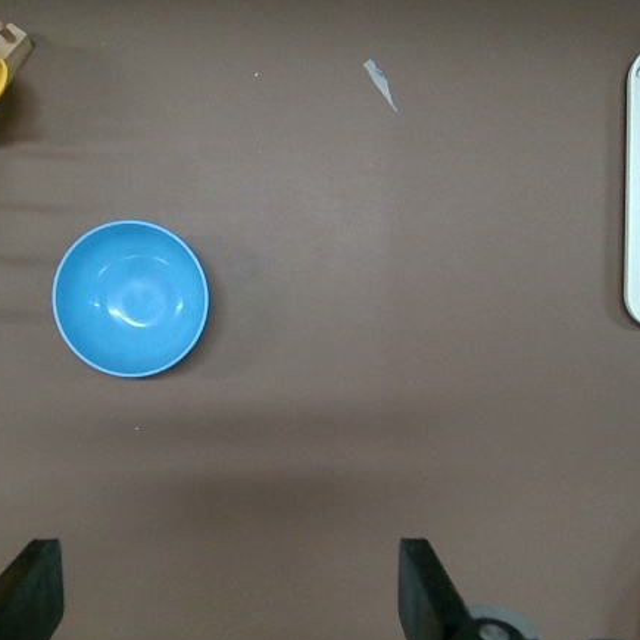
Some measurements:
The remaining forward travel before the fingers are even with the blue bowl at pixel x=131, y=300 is 37.4 cm.
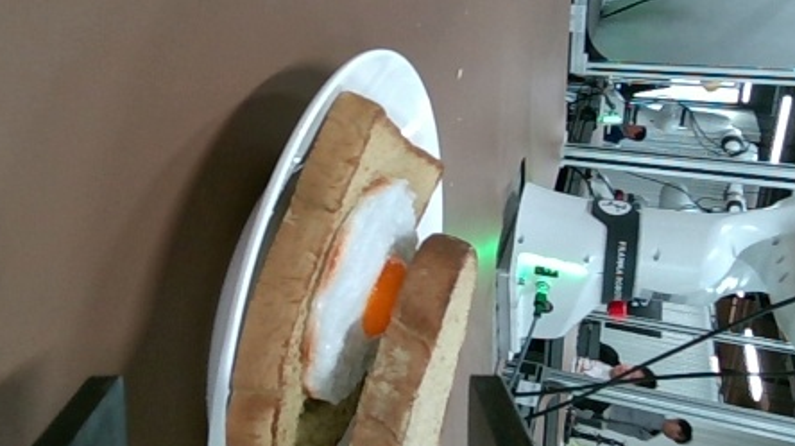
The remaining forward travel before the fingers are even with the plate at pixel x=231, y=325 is 1.0 cm.
